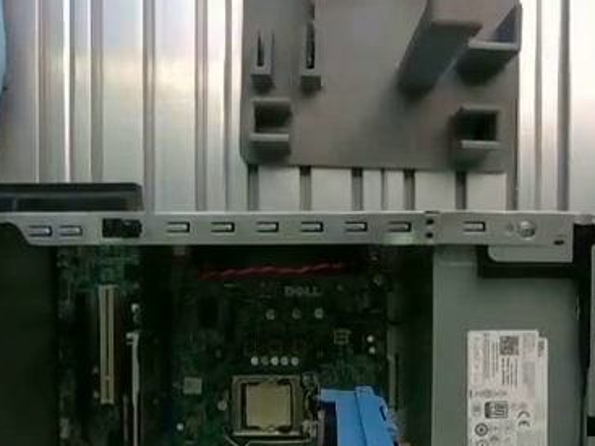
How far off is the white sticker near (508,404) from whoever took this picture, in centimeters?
32.5
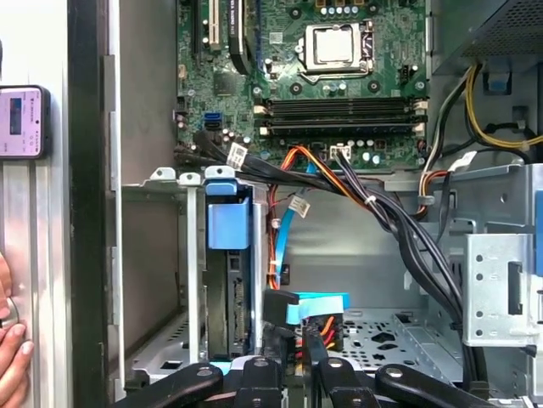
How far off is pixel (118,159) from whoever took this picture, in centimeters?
18.8
